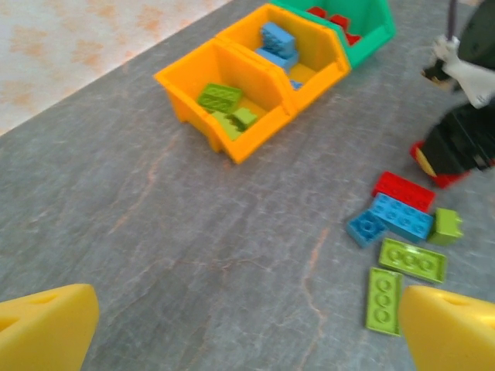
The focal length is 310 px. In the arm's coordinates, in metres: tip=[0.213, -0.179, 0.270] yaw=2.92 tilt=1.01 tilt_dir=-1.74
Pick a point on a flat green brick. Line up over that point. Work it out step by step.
Flat green brick: pixel (411, 260)
Spot straight below the gripper: (271, 352)
Error right in the picture ≈ 0.160 m
Error up in the picture ≈ 0.089 m
Picture right, in the arm's axes = (cos(yaw), sin(yaw)) = (cos(2.92), sin(2.92)) = (-0.976, 0.220)
Picture up, in the arm's axes = (-sin(yaw), cos(yaw)) = (-0.220, -0.976)
Move = error right × picture right + error up × picture up = 0.160 × (-0.976, 0.220) + 0.089 × (-0.220, -0.976) = (-0.176, -0.052) m
New position = tip + move = (0.213, -0.179) + (-0.176, -0.052) = (0.037, -0.231) m
Length of the move = √((-0.176)² + (-0.052)²) = 0.184 m
Lined up before the move (within 0.02 m)? 0.184 ≥ 0.02, so no
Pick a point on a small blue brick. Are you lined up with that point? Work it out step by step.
Small blue brick: pixel (363, 227)
Spot straight below the gripper: (271, 352)
Error right in the picture ≈ 0.114 m
Error up in the picture ≈ 0.128 m
Picture right, in the arm's axes = (cos(yaw), sin(yaw)) = (cos(2.92), sin(2.92)) = (-0.976, 0.220)
Picture up, in the arm's axes = (-sin(yaw), cos(yaw)) = (-0.220, -0.976)
Move = error right × picture right + error up × picture up = 0.114 × (-0.976, 0.220) + 0.128 × (-0.220, -0.976) = (-0.139, -0.100) m
New position = tip + move = (0.213, -0.179) + (-0.139, -0.100) = (0.074, -0.279) m
Length of the move = √((-0.139)² + (-0.100)²) = 0.171 m
Lined up (within 0.02 m)? 0.171 ≥ 0.02, so no
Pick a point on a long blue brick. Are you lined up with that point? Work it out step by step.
Long blue brick: pixel (400, 217)
Spot straight below the gripper: (271, 352)
Error right in the picture ≈ 0.157 m
Error up in the picture ≈ 0.137 m
Picture right, in the arm's axes = (cos(yaw), sin(yaw)) = (cos(2.92), sin(2.92)) = (-0.976, 0.220)
Picture up, in the arm's axes = (-sin(yaw), cos(yaw)) = (-0.220, -0.976)
Move = error right × picture right + error up × picture up = 0.157 × (-0.976, 0.220) + 0.137 × (-0.220, -0.976) = (-0.183, -0.099) m
New position = tip + move = (0.213, -0.179) + (-0.183, -0.099) = (0.030, -0.278) m
Length of the move = √((-0.183)² + (-0.099)²) = 0.208 m
Lined up (within 0.02 m)? 0.208 ≥ 0.02, so no
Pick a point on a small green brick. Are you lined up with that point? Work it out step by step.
Small green brick: pixel (446, 226)
Spot straight below the gripper: (271, 352)
Error right in the picture ≈ 0.197 m
Error up in the picture ≈ 0.118 m
Picture right, in the arm's axes = (cos(yaw), sin(yaw)) = (cos(2.92), sin(2.92)) = (-0.976, 0.220)
Picture up, in the arm's axes = (-sin(yaw), cos(yaw)) = (-0.220, -0.976)
Move = error right × picture right + error up × picture up = 0.197 × (-0.976, 0.220) + 0.118 × (-0.220, -0.976) = (-0.218, -0.072) m
New position = tip + move = (0.213, -0.179) + (-0.218, -0.072) = (-0.005, -0.251) m
Length of the move = √((-0.218)² + (-0.072)²) = 0.230 m
Lined up (within 0.02 m)? 0.230 ≥ 0.02, so no
